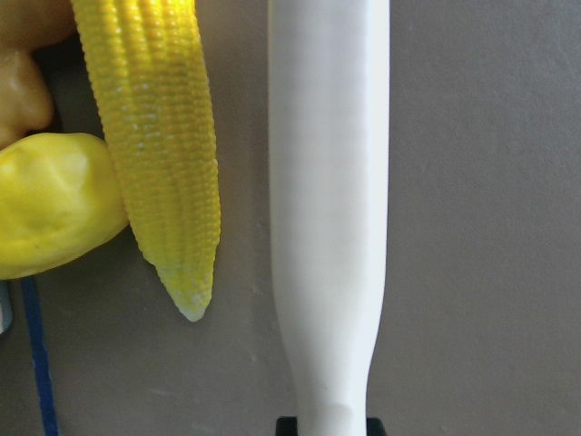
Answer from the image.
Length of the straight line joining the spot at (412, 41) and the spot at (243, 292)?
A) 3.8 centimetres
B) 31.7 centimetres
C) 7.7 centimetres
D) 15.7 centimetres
D
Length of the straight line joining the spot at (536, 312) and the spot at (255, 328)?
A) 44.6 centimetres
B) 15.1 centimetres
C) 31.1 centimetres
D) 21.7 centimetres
B
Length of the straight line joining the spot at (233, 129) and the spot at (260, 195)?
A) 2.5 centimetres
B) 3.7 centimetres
B
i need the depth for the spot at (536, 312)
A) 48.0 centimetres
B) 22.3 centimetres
B
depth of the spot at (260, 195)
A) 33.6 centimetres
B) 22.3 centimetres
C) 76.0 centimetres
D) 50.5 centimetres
B
